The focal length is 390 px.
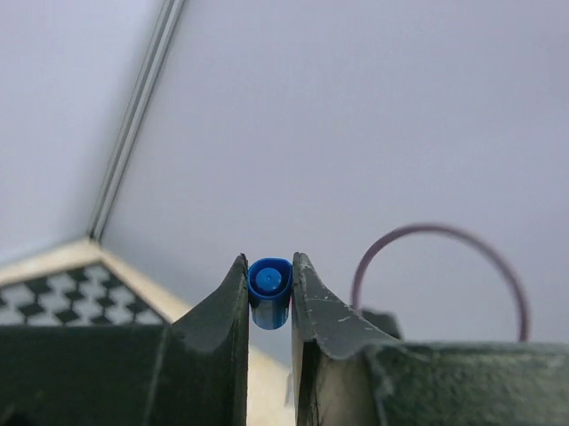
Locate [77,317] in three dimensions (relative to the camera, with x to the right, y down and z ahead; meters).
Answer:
(-0.324, 0.163, 0.589)

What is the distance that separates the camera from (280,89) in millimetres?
709

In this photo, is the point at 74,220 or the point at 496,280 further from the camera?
the point at 74,220

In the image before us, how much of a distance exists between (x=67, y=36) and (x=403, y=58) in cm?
53.0

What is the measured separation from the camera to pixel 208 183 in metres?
0.784

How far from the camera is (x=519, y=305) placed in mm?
677

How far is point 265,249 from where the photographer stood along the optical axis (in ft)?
2.563

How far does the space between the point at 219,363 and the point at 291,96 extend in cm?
70.1

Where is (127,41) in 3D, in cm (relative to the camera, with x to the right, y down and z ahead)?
(-28.3, -31.0, 68.0)

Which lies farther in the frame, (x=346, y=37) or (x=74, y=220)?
(x=74, y=220)

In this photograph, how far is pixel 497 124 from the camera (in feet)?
2.067

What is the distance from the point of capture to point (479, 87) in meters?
0.626

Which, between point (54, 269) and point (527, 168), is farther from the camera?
point (54, 269)

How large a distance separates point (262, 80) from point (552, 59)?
0.467 m

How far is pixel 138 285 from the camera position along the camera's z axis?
758mm

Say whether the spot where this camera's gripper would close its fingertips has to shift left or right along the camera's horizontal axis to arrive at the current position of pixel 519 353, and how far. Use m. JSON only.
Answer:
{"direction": "right", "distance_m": 0.024}

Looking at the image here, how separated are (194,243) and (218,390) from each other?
791 millimetres

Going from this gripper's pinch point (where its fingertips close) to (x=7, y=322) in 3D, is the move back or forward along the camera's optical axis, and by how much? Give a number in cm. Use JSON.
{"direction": "forward", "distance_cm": 37.4}

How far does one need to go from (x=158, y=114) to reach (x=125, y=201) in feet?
0.688

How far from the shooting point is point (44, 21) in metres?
0.514

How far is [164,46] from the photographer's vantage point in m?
0.741

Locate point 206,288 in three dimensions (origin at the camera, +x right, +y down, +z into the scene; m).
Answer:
(-0.169, 0.164, 0.828)

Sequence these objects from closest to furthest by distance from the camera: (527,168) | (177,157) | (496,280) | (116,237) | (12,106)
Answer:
1. (12,106)
2. (527,168)
3. (496,280)
4. (177,157)
5. (116,237)

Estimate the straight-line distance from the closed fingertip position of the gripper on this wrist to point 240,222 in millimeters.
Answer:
640

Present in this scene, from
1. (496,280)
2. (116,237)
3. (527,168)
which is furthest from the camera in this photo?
(116,237)

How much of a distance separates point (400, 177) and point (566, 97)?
272 mm

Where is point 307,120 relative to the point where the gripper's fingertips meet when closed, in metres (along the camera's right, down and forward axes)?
(0.045, -0.190, 0.558)
